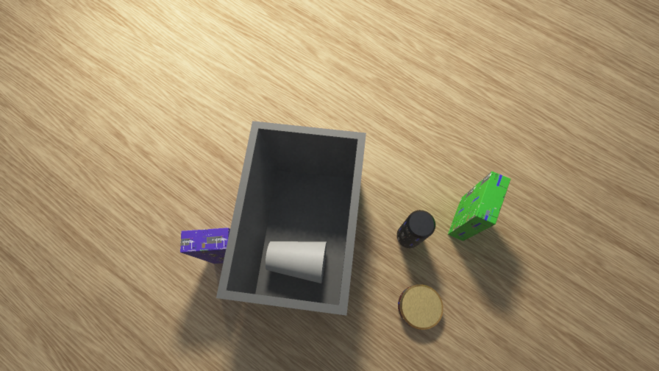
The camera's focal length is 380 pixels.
Guess how far the can near (x=420, y=307) is from the lens.
Answer:
29.6 inches
Guess how far the cup near (x=297, y=259) is from the lens.
Answer:
29.1 inches
Guess how far the box near (x=479, y=207) is from the lens.
Answer:
26.0 inches
